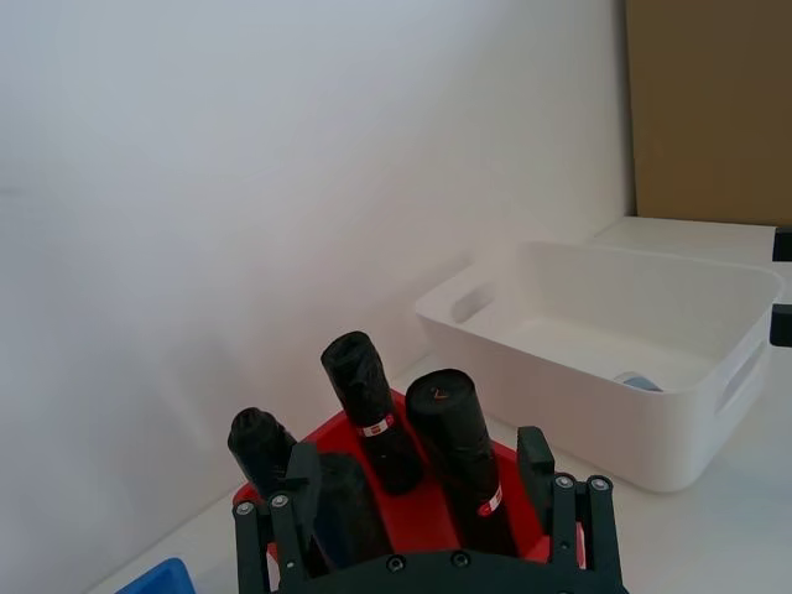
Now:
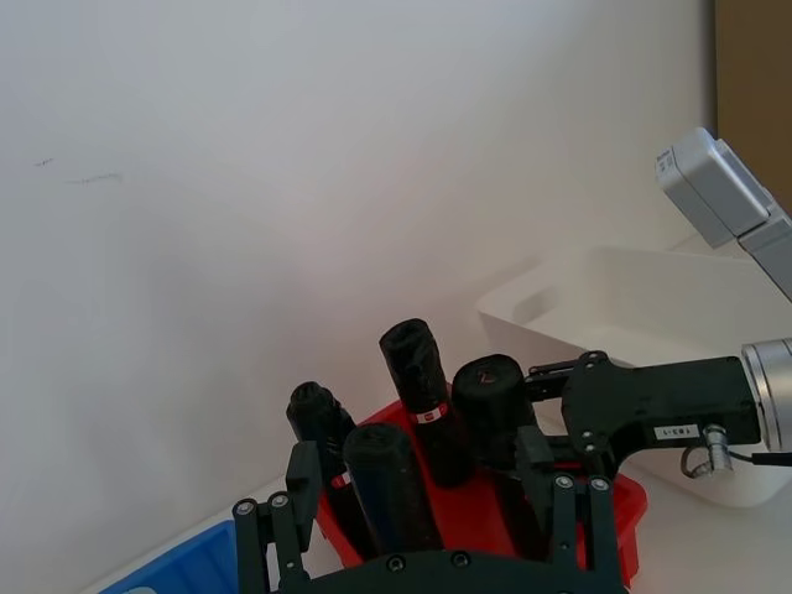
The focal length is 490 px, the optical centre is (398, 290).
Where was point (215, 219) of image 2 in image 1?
[131, 234]
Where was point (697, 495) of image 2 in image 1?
[632, 482]
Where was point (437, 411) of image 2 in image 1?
[384, 423]
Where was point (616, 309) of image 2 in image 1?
[548, 301]
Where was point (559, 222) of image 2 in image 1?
[490, 216]
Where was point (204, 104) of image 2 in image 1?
[110, 107]
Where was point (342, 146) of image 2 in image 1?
[267, 149]
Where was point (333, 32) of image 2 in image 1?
[251, 27]
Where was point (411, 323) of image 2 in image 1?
[352, 336]
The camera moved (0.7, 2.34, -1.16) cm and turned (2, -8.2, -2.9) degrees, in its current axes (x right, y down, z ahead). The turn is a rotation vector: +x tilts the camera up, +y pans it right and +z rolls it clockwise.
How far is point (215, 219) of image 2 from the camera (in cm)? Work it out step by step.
In image 1: (131, 234)
Lens distortion: small
Without the rotation = (131, 234) rotated by (-2, 8.2, 2.9) degrees = (219, 243)
Parallax in y = 243 − 219 = 24 px
Pixels from centre = 243 − 290 = -47 px
Depth = (focal length × move down − pixels from centre × move ahead) ÷ parallax = (490 × 2.34 − (-47) × (-1.16)) ÷ 24 = (1146.6 − 54.52) ÷ 24 = 1092.08 ÷ 24 = 45.5 cm
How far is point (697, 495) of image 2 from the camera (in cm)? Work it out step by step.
In image 1: (632, 482)
Lens distortion: small
Without the rotation = (632, 482) rotated by (-2, 8.2, 2.9) degrees = (718, 534)
Parallax in y = 534 − 495 = 39 px
Pixels from centre = 534 − 290 = 244 px
Depth = (focal length × move down − pixels from centre × move ahead) ÷ parallax = (490 × 2.34 − 244 × (-1.16)) ÷ 39 = (1146.6 − (-283.04)) ÷ 39 = 1429.64 ÷ 39 = 36.7 cm
